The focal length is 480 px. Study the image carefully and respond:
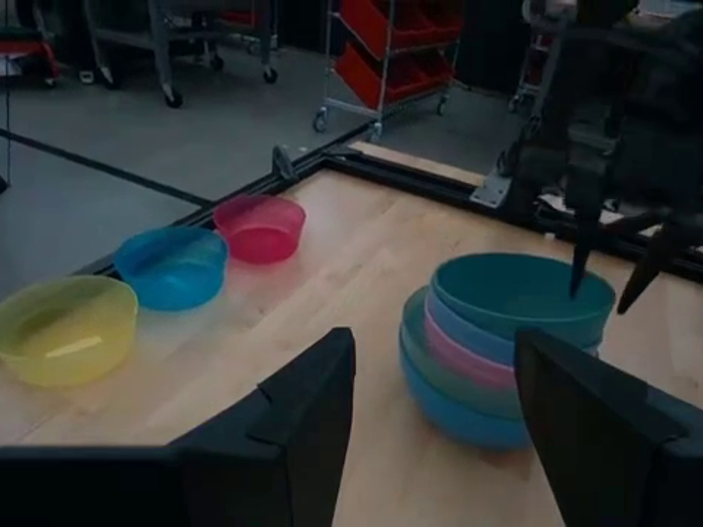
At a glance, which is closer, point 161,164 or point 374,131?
point 161,164

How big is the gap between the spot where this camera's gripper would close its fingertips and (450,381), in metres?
0.262

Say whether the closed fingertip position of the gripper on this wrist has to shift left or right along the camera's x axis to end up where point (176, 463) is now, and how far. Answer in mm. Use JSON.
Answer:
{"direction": "left", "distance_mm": 33}

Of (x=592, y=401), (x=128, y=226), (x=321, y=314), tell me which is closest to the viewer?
(x=592, y=401)

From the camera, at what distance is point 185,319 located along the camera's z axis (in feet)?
1.708

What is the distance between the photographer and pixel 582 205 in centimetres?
32.7

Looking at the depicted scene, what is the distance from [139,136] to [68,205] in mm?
920

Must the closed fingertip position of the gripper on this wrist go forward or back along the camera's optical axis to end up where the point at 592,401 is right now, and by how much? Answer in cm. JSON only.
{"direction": "back", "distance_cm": 3.9}

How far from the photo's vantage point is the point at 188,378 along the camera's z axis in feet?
1.489

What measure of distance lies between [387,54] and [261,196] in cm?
267.8

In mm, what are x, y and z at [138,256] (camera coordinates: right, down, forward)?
(-239, -7, 557)

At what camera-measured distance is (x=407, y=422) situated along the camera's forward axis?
42.5cm

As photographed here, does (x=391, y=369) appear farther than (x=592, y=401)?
Yes

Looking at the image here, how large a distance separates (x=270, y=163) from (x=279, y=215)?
2254mm

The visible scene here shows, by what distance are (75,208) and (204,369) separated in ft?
6.791

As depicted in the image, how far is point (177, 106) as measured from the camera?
11.589ft

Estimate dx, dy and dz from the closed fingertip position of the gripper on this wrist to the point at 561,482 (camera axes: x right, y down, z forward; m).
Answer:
(0.018, 0.019, -0.027)

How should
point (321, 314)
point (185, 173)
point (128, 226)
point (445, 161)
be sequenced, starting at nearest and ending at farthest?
point (321, 314) → point (128, 226) → point (185, 173) → point (445, 161)

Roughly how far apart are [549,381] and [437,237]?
2.131ft

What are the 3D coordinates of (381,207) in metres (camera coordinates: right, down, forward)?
(0.052, -0.094, 0.796)

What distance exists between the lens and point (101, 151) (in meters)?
2.743

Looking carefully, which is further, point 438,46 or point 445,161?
point 438,46

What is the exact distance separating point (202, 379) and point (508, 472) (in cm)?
28.6

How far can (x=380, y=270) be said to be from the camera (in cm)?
63.5

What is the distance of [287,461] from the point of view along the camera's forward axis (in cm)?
6.1

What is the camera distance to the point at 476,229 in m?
0.758

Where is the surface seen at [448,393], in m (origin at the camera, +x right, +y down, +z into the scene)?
(0.075, 0.099, 0.357)
